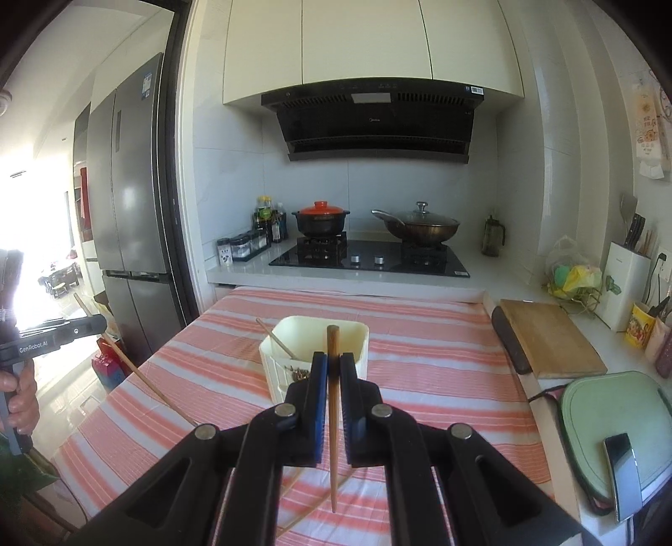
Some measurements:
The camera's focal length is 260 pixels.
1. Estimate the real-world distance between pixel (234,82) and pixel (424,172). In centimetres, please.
It's about 99.9 centimetres.
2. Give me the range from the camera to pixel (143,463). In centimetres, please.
Close to 26.6 centimetres.
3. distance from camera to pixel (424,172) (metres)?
Depth: 1.129 metres.
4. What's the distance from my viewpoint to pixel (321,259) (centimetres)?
The depth is 100.7 centimetres.
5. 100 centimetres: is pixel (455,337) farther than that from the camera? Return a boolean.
False
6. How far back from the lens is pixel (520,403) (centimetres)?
I'd estimate 36.3 centimetres.
